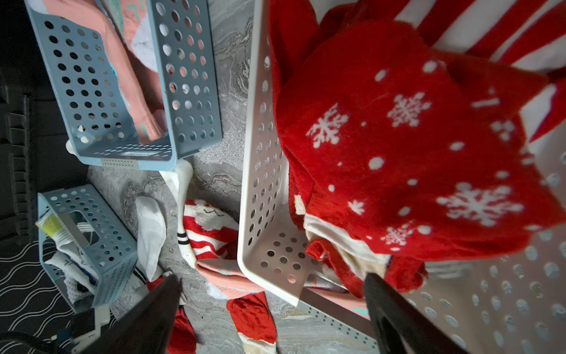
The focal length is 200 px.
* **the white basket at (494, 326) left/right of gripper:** right
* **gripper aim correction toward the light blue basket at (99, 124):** left: 26.6 centimetres; up: 1.6 centimetres
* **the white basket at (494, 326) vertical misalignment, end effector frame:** down: 7.2 centimetres
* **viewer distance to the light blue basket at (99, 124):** 29.7 centimetres
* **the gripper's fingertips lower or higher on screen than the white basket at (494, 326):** higher
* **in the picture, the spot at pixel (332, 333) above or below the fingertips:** below
